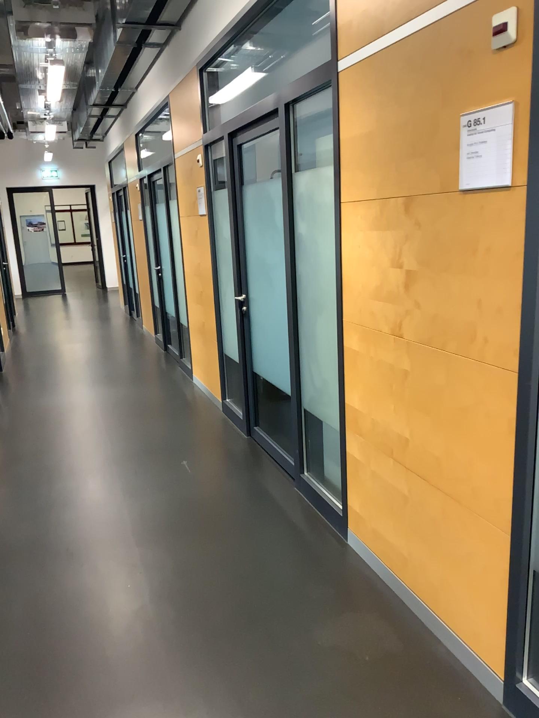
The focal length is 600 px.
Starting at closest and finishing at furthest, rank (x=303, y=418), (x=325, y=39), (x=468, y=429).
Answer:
(x=468, y=429)
(x=325, y=39)
(x=303, y=418)

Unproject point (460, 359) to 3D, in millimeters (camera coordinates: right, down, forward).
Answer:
(601, 25, 1867)

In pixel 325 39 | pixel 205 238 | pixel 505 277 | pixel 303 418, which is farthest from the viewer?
pixel 205 238

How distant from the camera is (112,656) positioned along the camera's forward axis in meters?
2.14

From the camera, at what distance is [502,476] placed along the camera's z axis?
174 cm

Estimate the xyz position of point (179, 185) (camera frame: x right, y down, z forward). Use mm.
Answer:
(-733, -1373, 4930)

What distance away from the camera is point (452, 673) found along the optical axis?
2006 millimetres

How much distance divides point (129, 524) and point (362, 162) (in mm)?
2079

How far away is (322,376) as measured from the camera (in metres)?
3.03

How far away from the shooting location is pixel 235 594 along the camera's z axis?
2.45 metres

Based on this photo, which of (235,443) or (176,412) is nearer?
(235,443)

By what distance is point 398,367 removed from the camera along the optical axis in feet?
7.31

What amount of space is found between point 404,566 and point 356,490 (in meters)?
0.44

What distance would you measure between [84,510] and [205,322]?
2.14m

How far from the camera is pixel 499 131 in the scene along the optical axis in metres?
1.58

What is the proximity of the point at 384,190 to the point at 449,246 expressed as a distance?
0.43 m

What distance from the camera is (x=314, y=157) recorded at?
296 cm

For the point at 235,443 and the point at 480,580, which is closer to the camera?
the point at 480,580

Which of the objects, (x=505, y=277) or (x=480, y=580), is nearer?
(x=505, y=277)

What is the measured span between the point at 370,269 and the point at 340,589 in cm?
132

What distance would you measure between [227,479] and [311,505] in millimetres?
606

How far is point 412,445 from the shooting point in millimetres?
2191

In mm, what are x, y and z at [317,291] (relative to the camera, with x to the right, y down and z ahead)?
(241, -293, 2936)
